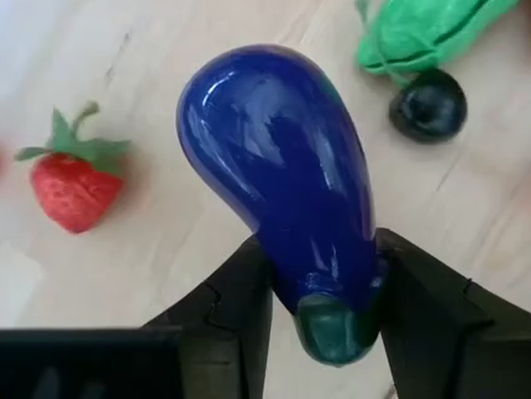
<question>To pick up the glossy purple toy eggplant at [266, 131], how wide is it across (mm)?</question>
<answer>I'd estimate 27 mm.</answer>
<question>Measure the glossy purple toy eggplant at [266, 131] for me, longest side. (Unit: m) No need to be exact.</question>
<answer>About 0.06 m, I think.</answer>
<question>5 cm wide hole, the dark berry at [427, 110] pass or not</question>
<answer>yep</answer>
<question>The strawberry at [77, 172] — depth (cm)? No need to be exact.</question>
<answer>Estimated at 14 cm.</answer>
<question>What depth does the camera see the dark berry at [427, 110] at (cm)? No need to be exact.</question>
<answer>Depth: 13 cm.</answer>
